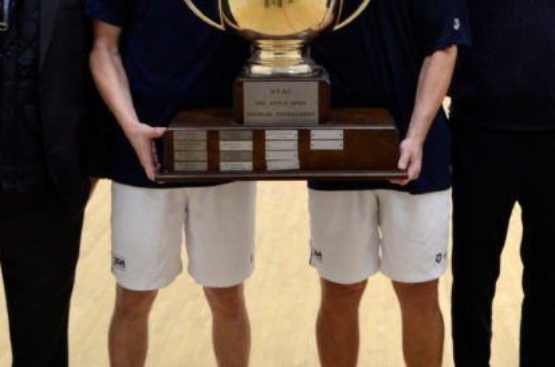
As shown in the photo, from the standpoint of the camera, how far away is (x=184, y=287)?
3.58 metres

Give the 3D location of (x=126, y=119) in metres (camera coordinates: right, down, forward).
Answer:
(-0.28, -0.12, 2.01)

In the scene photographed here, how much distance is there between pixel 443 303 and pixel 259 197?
1.66 meters

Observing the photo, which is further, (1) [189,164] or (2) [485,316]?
(2) [485,316]

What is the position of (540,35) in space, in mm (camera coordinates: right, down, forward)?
(536, -302, 2112)

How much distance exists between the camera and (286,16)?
1.89m

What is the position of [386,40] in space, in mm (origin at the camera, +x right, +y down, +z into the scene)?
(214, -281, 2069)

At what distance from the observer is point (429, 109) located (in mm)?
2012

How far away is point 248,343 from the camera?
2.33 metres

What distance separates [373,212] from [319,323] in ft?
0.96

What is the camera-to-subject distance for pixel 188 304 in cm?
342

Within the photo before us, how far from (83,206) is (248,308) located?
1311 millimetres

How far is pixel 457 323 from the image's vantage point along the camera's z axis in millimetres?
2301

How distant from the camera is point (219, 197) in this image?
2.18 meters

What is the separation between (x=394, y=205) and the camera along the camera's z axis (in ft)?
7.01

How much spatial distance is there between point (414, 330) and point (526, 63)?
0.61 meters

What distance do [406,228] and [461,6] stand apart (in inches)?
18.1

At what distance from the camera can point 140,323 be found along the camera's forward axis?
226 cm

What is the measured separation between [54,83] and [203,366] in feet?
3.71
